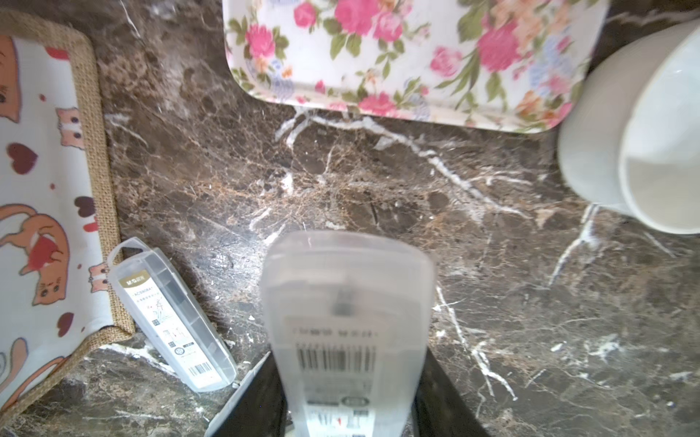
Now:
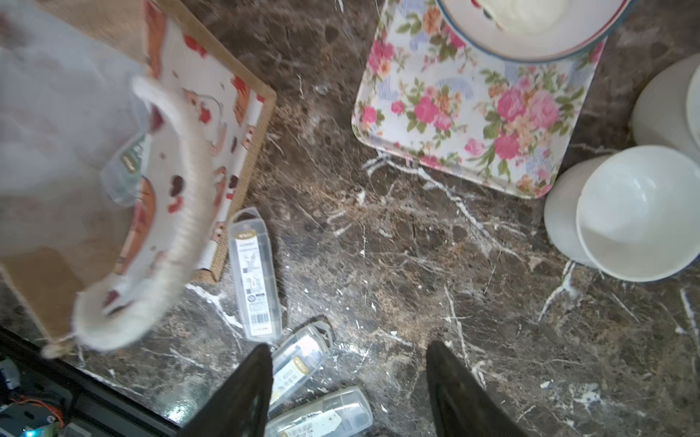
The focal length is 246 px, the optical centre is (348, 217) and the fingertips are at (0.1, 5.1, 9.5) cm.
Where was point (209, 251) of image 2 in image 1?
[100, 306]
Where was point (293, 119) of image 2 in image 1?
[139, 80]
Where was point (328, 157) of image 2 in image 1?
[219, 132]
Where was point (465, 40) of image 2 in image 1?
out of view
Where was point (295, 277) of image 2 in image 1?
[232, 306]
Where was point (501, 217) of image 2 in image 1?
[495, 166]
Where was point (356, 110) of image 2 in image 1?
[230, 41]
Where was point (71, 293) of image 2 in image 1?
out of view
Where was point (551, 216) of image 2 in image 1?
[570, 149]
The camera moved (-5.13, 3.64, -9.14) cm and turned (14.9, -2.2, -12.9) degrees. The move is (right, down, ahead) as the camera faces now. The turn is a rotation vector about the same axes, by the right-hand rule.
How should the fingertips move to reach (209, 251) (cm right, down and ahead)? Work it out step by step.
Same point in image 1: (100, 306)
Lens distortion: small
With the camera's turn undone = (100, 306) rotated by (-14.9, 2.2, 12.9) degrees = (73, 317)
Shift in x = 73 - 209 = -136 px
Pixels from centre = 73 - 348 = -275 px
Depth = (focal length * move right - pixels from centre * move ahead) / shift = (246 * (-5.13) - (-275) * (-9.14)) / (-136) = (-1261.98 - 2513.5) / (-136) = -3775.48 / (-136) = 27.8 cm
Right of the camera: about -15.8 cm
Down from the camera: about 3.6 cm
From the fingertips = (right, down, depth) - fingertips = (-15.8, 3.6, 27.8) - (0.1, 5.1, 9.5) = (-15.9, -1.5, 18.3) cm
Between the fingers? no
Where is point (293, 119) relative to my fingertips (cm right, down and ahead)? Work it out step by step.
Same point in image 1: (139, 80)
Lens distortion: small
With the camera's turn undone = (139, 80) rotated by (-14.9, 2.2, 12.9) degrees = (201, 122)
Shift in x = 201 - 293 = -92 px
Pixels from centre = 201 - 348 = -147 px
Depth = (focal length * move right - pixels from centre * move ahead) / shift = (246 * (-5.13) - (-147) * (-9.14)) / (-92) = (-1261.98 - 1343.58) / (-92) = -2605.56 / (-92) = 28.3 cm
Right of the camera: about -6.3 cm
Down from the camera: about -10.6 cm
From the fingertips = (right, down, depth) - fingertips = (-6.3, -10.6, 28.3) - (0.1, 5.1, 9.5) = (-6.4, -15.7, 18.8) cm
Between the fingers? no
